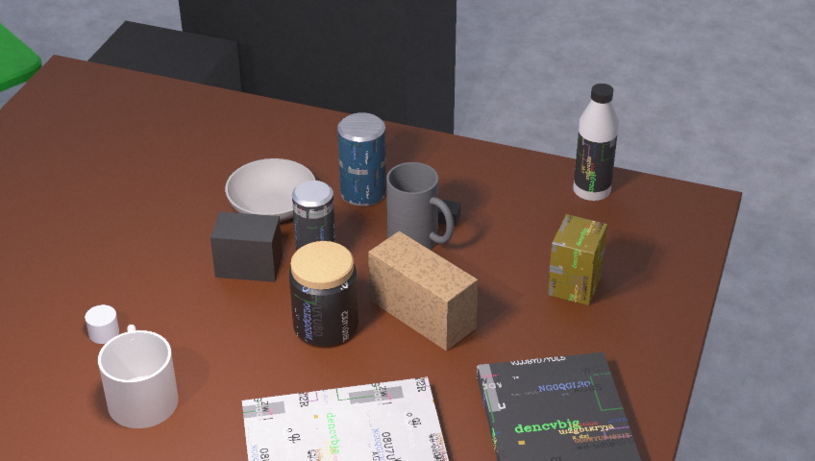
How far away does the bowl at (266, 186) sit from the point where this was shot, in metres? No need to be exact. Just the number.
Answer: 2.0
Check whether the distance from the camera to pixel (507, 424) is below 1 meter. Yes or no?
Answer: No
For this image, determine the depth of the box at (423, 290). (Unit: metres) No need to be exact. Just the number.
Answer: 1.7
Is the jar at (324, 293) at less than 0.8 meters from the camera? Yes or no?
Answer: No
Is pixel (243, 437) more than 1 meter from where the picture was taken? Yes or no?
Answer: Yes
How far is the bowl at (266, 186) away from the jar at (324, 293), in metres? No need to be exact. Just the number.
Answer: 0.3
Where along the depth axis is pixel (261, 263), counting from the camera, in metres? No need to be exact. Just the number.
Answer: 1.8
